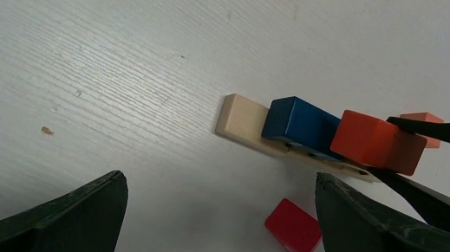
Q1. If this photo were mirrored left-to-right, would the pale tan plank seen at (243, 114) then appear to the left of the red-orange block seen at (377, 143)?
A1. No

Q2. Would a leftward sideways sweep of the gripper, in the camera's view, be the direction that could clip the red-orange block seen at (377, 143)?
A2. No

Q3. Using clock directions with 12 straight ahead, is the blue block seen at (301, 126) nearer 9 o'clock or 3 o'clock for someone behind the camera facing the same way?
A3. 3 o'clock

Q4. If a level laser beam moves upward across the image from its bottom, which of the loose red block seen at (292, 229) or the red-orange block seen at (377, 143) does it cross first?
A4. The loose red block

